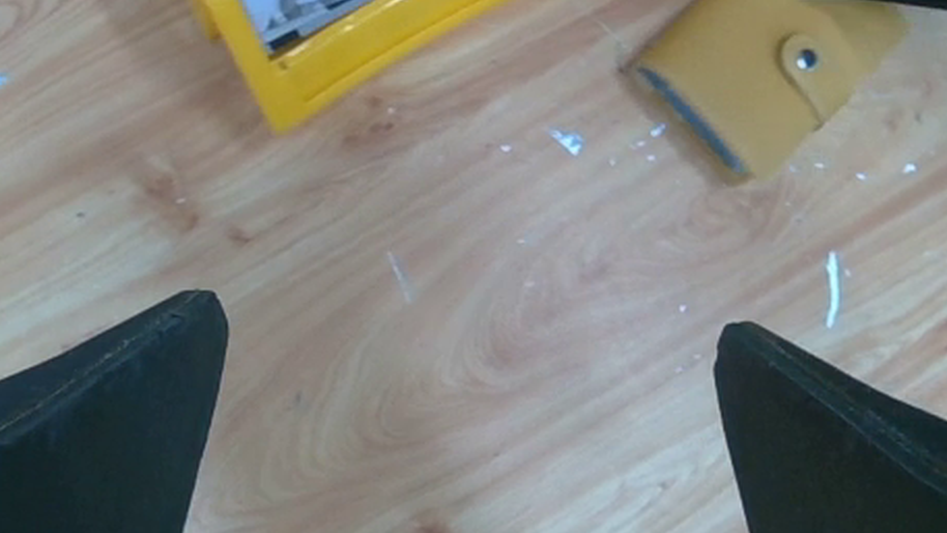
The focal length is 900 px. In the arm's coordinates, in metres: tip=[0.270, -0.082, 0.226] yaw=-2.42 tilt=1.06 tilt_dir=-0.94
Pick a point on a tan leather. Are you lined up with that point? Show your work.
Tan leather: at (761, 61)
Where the gripper would land if it went straight down: (368, 355)
Offset right in the image ≈ 0.160 m
Offset up in the image ≈ 0.128 m
Image right, in the arm's axes = (cos(yaw), sin(yaw)) = (cos(-2.42), sin(-2.42)) = (-0.751, -0.661)
Image up, in the arm's axes = (-sin(yaw), cos(yaw)) = (0.661, -0.751)
Move = offset right · image right + offset up · image up = 0.160 · (-0.751, -0.661) + 0.128 · (0.661, -0.751) = (-0.036, -0.202) m
Target = tip + move = (0.270, -0.082) + (-0.036, -0.202) = (0.234, -0.284) m
Distance to move = √((-0.036)² + (-0.202)²) = 0.205 m
Lined up (within 0.02 m)? 0.205 ≥ 0.02, so no
